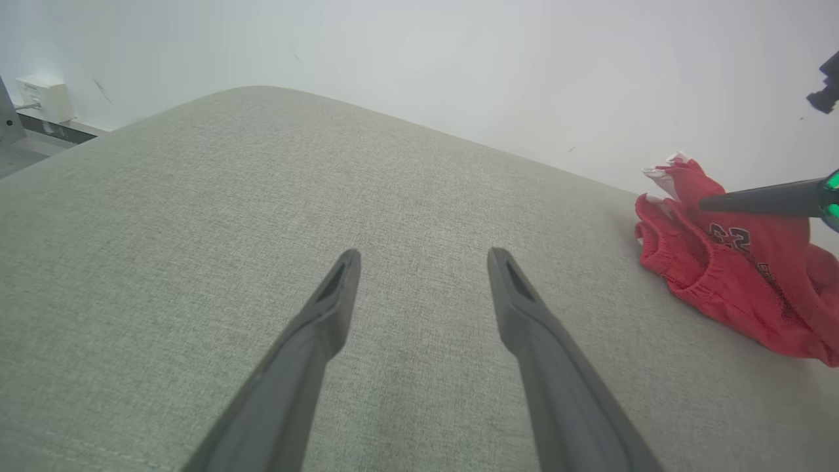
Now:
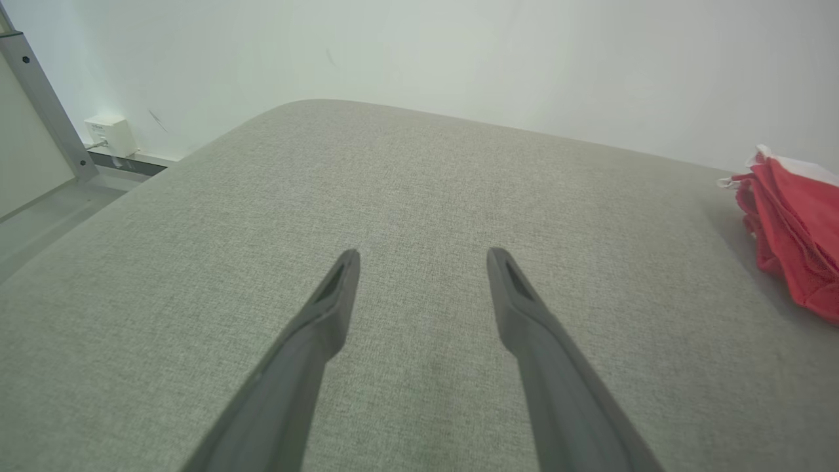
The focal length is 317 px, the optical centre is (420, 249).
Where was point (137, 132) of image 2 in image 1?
[76, 98]
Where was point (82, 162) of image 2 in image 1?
[9, 122]
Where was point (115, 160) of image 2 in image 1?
[47, 125]
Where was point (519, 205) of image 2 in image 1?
[447, 197]
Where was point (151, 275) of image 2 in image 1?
[87, 223]
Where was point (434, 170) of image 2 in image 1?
[377, 160]
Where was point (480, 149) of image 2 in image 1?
[422, 149]
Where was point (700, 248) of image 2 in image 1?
[591, 245]
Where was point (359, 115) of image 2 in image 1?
[313, 106]
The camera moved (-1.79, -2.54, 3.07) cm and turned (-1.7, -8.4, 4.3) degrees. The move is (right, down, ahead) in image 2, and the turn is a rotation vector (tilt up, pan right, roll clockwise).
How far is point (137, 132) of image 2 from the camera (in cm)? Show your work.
Same point in image 1: (76, 98)
Lens distortion: too large to triangulate
Estimated depth: about 77.2 cm
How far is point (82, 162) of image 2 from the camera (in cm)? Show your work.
Same point in image 1: (9, 122)
Lens distortion: too large to triangulate
Estimated depth: about 73.7 cm
